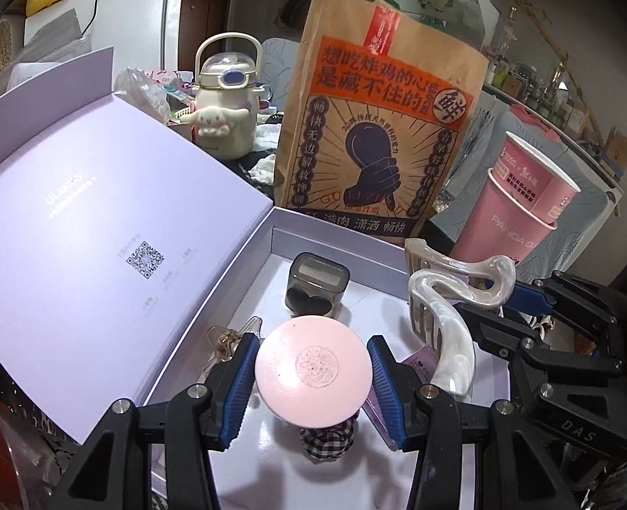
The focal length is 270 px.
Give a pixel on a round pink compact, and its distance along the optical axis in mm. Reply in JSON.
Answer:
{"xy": [313, 371], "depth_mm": 99}

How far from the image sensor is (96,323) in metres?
0.10

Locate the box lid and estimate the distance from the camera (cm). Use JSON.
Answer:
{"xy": [81, 255], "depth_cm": 11.3}

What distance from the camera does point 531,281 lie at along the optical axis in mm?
584

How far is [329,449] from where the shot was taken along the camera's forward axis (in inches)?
4.91

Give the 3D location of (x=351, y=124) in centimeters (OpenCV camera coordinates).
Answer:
(2.9, -10.1, 18.7)

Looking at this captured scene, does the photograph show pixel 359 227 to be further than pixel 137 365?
Yes

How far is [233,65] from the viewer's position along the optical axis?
27.7 cm

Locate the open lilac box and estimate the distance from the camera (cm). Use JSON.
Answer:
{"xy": [337, 241], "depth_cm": 22.8}

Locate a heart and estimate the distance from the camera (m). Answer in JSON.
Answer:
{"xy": [318, 283], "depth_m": 0.191}

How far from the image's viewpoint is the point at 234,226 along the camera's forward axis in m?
0.19

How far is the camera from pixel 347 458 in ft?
0.47

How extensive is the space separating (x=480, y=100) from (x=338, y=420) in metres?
1.68

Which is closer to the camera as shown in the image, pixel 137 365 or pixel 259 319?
pixel 137 365

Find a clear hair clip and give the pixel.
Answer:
(224,341)

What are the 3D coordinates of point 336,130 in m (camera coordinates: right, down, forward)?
(0.018, -0.096, 0.189)

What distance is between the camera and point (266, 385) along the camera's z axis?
94 millimetres

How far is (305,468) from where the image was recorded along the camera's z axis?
0.441 ft

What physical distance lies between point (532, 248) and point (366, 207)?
16.7 cm

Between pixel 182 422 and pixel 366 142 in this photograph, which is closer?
pixel 182 422

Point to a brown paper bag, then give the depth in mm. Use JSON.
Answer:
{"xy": [381, 120], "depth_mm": 186}

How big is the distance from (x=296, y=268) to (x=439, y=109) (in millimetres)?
173

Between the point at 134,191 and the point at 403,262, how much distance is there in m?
0.22
